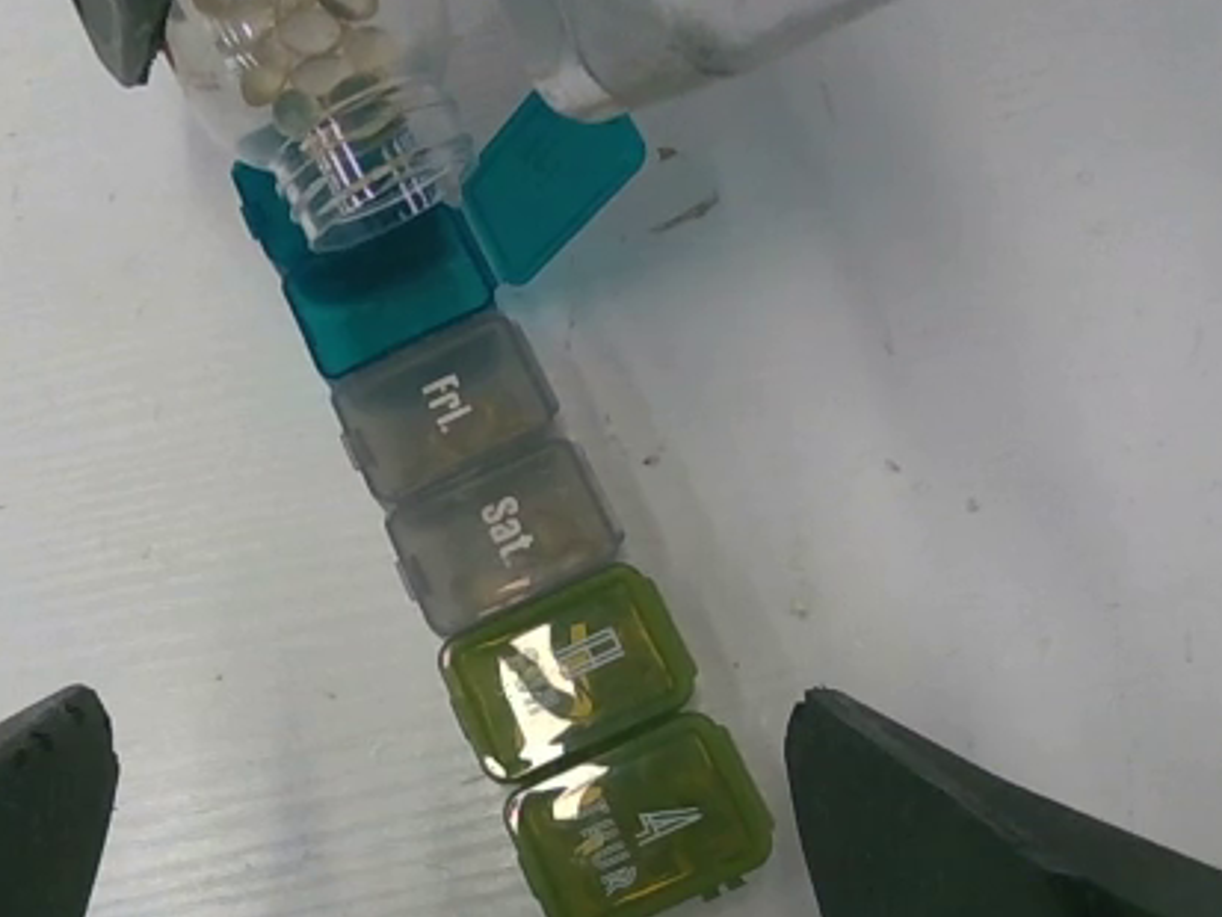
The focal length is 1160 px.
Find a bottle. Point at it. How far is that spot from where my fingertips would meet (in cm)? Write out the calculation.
Where the fingertips would meet: pixel (452, 719), depth ~ 14.9 cm
Bottle: pixel (312, 63), depth ~ 19.4 cm
Forward = object depth - fingertip depth = 19.4 - 14.9 = 4.5 cm
Right of the fingertips ~ -2.4 cm
Down from the fingertips ~ -10.5 cm
Distance = sqrt(forward**2 + right**2 + down**2) = sqrt(4.5**2 + (-2.4)**2 + (-10.5)**2) = 11.7 cm
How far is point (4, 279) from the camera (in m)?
0.27
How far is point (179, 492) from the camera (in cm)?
24.9
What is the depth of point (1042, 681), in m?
0.21
